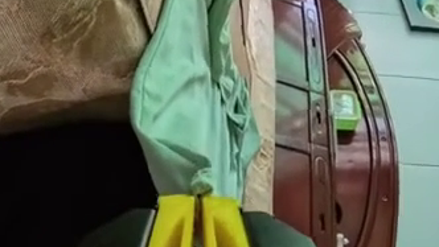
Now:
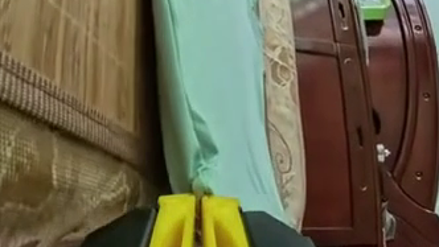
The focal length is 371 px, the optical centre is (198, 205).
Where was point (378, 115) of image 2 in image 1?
[341, 208]
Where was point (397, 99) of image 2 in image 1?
[359, 198]
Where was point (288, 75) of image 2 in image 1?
[267, 162]
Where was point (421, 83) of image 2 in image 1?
[383, 187]
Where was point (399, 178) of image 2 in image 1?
out of view
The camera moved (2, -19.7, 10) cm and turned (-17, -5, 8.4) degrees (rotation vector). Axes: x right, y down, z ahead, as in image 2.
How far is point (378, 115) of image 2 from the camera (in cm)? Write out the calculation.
Same point in image 1: (341, 208)
Lens distortion: too large to triangulate
Depth ≈ 156.2 cm
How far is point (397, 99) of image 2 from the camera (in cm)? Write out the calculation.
Same point in image 1: (359, 198)
Lens distortion: too large to triangulate
Depth ≈ 159.1 cm
